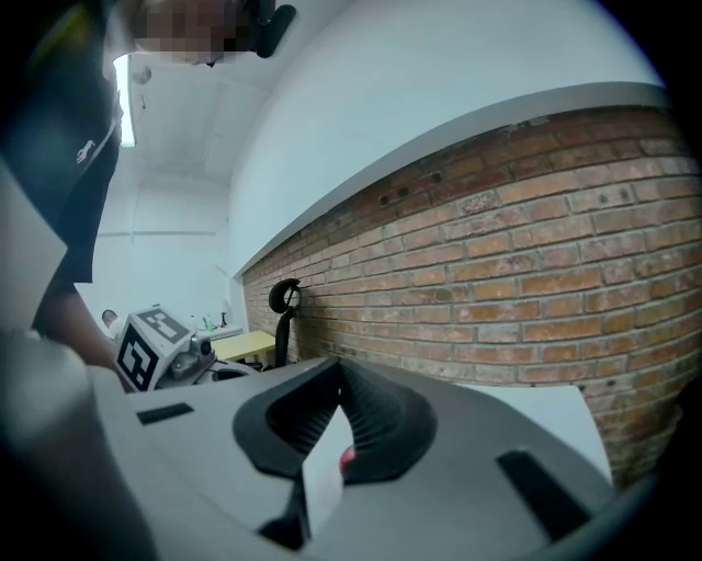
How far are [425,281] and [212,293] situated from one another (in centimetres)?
235.7

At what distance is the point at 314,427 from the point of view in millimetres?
75

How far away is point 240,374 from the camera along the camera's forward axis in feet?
0.594

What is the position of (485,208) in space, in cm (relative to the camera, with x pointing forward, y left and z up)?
(33.5, -34.7, 18.2)

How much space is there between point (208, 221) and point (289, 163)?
195.2cm

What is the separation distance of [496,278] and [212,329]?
7.325 feet

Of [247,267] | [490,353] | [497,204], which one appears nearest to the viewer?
[497,204]

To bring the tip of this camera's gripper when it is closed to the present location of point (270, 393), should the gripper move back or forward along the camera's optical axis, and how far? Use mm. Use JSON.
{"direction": "back", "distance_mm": 46}

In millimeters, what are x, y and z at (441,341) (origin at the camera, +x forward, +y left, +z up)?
(434, -270, -180)

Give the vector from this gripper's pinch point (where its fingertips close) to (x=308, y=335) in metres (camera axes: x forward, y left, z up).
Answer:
(0.804, 0.225, -0.269)

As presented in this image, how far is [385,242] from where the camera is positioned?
552 millimetres

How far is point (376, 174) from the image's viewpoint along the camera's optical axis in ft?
1.523

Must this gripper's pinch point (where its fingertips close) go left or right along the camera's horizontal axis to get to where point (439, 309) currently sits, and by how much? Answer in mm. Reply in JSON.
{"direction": "right", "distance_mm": 265}

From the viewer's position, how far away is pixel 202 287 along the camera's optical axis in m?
1.676

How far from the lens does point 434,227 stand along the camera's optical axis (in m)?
0.435

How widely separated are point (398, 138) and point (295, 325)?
3.446 ft

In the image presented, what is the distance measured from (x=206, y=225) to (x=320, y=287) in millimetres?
2183

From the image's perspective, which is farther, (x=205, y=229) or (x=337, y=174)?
(x=205, y=229)

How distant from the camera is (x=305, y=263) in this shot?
0.896 metres

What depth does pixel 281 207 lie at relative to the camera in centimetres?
78.2

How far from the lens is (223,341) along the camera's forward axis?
1164mm

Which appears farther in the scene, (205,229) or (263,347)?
(205,229)

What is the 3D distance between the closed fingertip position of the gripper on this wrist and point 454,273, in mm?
424

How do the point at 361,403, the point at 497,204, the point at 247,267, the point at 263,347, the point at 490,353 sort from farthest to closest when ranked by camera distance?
the point at 247,267 → the point at 263,347 → the point at 490,353 → the point at 497,204 → the point at 361,403

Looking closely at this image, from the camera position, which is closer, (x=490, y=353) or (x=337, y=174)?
(x=490, y=353)

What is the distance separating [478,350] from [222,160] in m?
3.080

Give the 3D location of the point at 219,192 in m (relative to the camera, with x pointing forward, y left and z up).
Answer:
(1.941, 1.929, 1.310)
